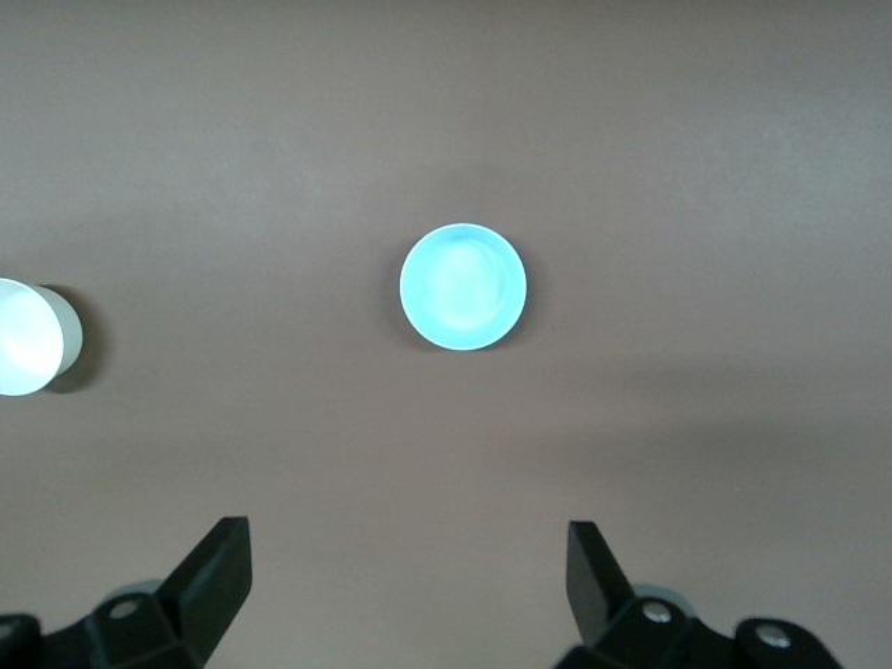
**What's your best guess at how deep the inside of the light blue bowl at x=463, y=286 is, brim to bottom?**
about 2.5 cm

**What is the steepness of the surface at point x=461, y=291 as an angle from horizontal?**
about 1°

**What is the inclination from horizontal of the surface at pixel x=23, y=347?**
about 8°

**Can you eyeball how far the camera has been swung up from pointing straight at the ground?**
about 9°

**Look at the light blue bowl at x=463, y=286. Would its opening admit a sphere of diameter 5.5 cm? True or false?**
true

